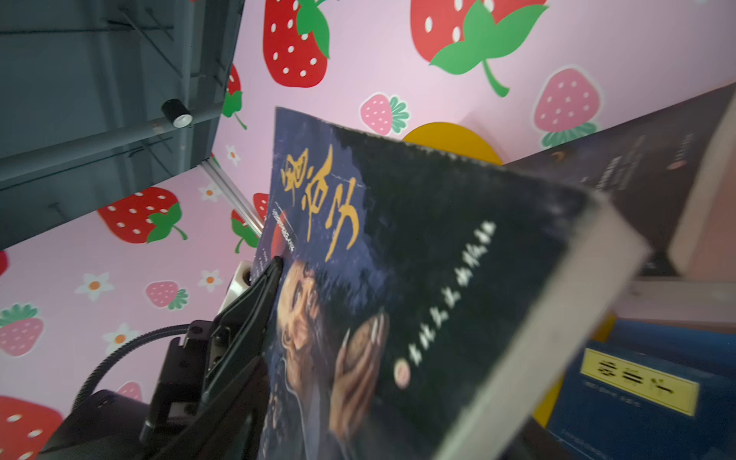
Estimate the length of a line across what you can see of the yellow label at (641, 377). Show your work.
True size ≈ 3.1 cm
Edges: (635, 395), (645, 366)
Apparent size = √((645 − 635)² + (395 − 366)²) = 31 px
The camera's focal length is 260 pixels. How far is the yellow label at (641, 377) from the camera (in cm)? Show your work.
Distance from the camera = focal length × true size ÷ apparent size = 260 × 3.1 ÷ 31 = 26.0 cm
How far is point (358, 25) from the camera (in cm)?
40.6
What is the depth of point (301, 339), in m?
0.121
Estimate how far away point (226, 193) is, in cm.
84.7
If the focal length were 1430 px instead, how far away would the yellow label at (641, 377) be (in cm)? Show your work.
Distance from the camera = focal length × true size ÷ apparent size = 1430 × 3.1 ÷ 31 = 143.0 cm
